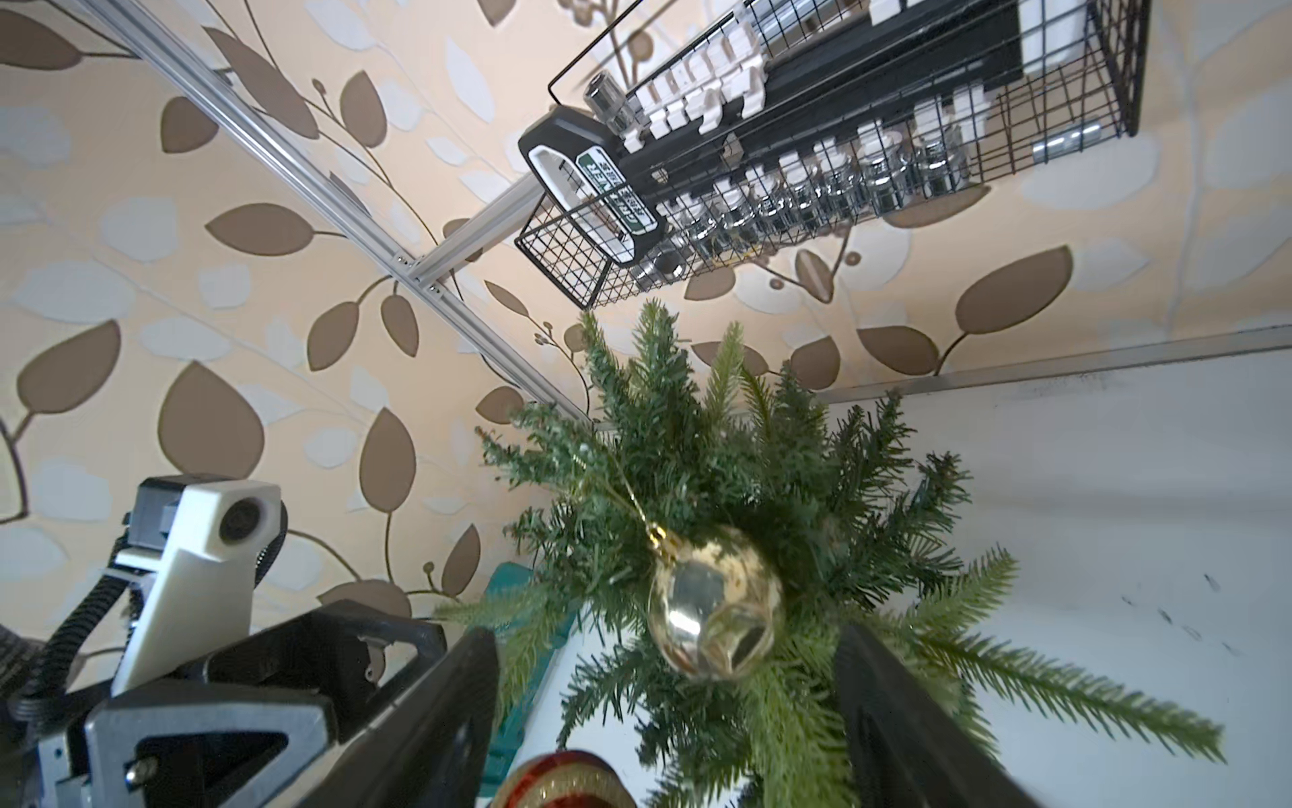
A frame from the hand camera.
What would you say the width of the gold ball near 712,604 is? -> 5.1 centimeters
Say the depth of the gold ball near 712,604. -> 16.9 centimeters
